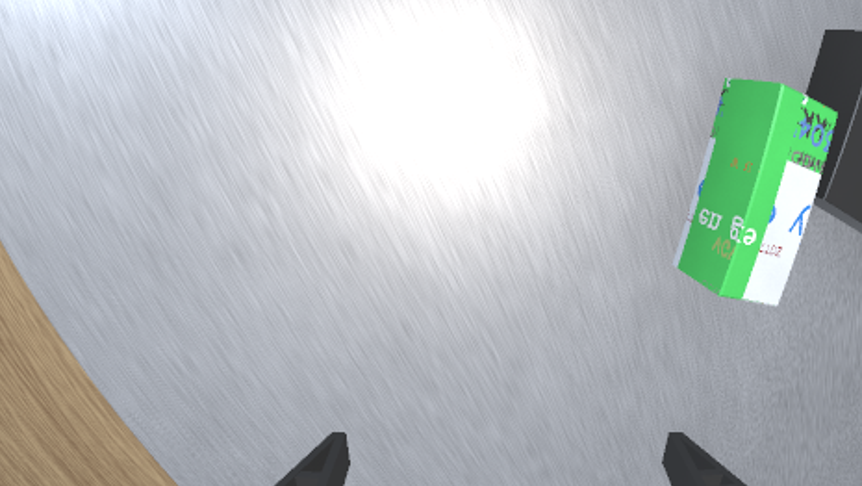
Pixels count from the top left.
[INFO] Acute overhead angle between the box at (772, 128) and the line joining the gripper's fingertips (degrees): 78 deg
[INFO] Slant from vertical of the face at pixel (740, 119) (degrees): 0 deg
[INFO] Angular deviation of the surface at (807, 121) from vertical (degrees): 90 deg
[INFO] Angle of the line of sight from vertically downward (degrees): 18 deg
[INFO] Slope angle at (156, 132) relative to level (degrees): 0 deg
